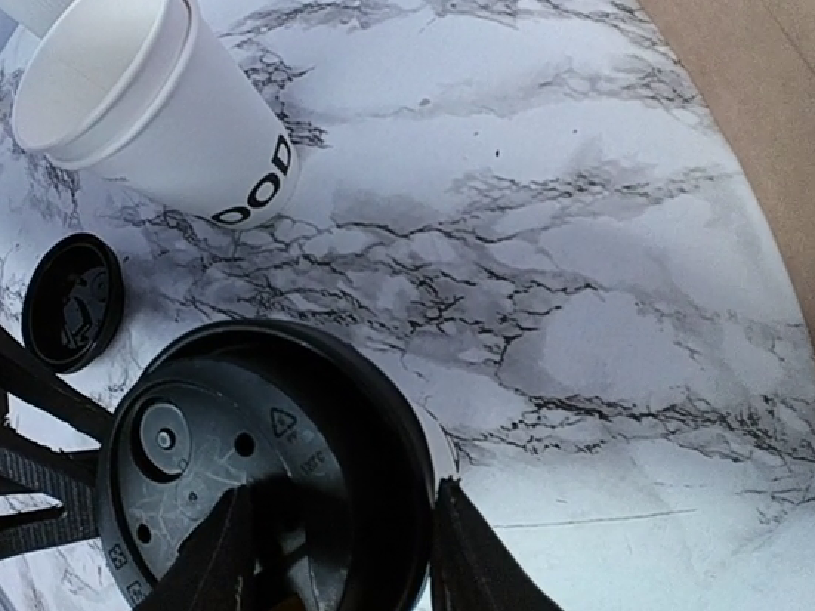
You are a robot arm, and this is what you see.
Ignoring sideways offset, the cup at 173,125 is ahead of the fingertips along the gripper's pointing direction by 5 inches.
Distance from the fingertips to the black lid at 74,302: 11 inches.
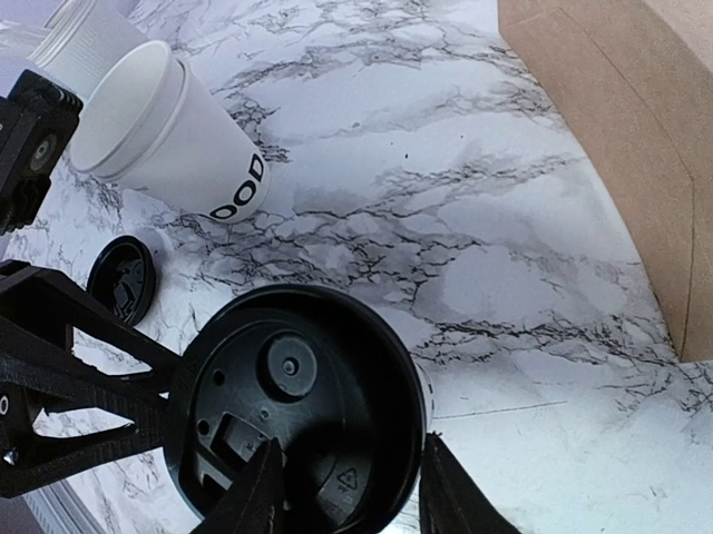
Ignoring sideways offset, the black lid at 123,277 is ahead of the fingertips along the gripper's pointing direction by 9 inches.
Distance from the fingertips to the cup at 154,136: 7 inches.
